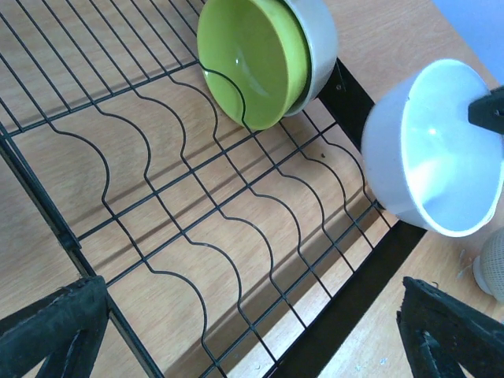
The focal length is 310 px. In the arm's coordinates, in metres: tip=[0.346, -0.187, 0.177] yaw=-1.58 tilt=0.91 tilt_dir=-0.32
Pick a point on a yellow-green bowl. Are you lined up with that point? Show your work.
Yellow-green bowl: at (250, 39)
Going straight down, the gripper lands at: (173, 307)
Gap right in the image ≈ 0.036 m
Gap up in the image ≈ 0.230 m
Image right, in the arm's axes = (cos(yaw), sin(yaw)) = (cos(-1.58), sin(-1.58)) = (-0.009, -1.000)
Image up, in the arm's axes = (-sin(yaw), cos(yaw)) = (1.000, -0.009)
Move = gap right × image right + gap up × image up = 0.036 × (-0.009, -1.000) + 0.230 × (1.000, -0.009) = (0.230, -0.038) m
Goal = tip + move = (0.346, -0.187) + (0.230, -0.038) = (0.576, -0.225) m
Length of the move = √(0.230² + (-0.038)²) = 0.233 m
Lined up (within 0.02 m)? 0.233 ≥ 0.02, so no
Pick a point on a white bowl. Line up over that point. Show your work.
White bowl: at (433, 164)
Going straight down, the gripper lands at: (173, 307)
Gap right in the image ≈ 0.175 m
Gap up in the image ≈ 0.107 m
Image right, in the arm's axes = (cos(yaw), sin(yaw)) = (cos(-1.58), sin(-1.58)) = (-0.009, -1.000)
Image up, in the arm's axes = (-sin(yaw), cos(yaw)) = (1.000, -0.009)
Move = gap right × image right + gap up × image up = 0.175 × (-0.009, -1.000) + 0.107 × (1.000, -0.009) = (0.105, -0.176) m
Goal = tip + move = (0.346, -0.187) + (0.105, -0.176) = (0.451, -0.363) m
Length of the move = √(0.105² + (-0.176)²) = 0.205 m
Lined up to begin with (within 0.02 m)? 0.205 ≥ 0.02, so no
